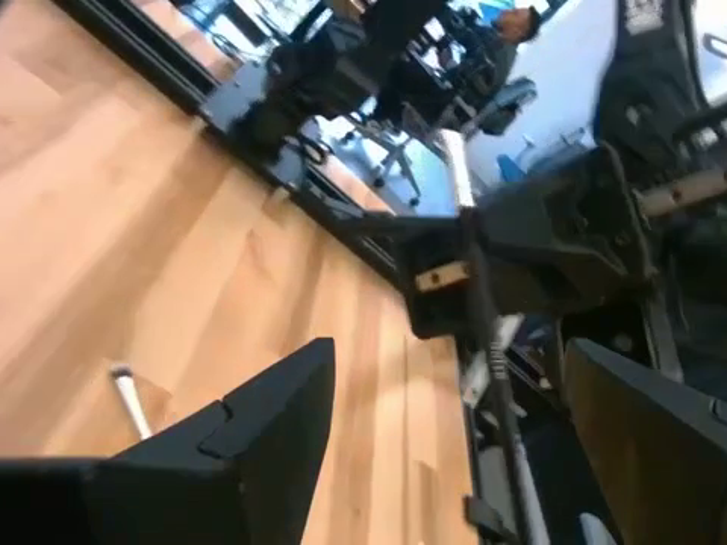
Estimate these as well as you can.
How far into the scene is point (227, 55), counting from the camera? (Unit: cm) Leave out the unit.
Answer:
63.3
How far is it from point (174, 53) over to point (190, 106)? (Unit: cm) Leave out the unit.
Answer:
6.9
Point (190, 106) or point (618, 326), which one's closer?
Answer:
point (618, 326)
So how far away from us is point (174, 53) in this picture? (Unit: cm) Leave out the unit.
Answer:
54.1
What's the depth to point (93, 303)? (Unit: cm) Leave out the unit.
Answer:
32.6
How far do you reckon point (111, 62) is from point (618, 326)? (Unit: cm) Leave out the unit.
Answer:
49.8
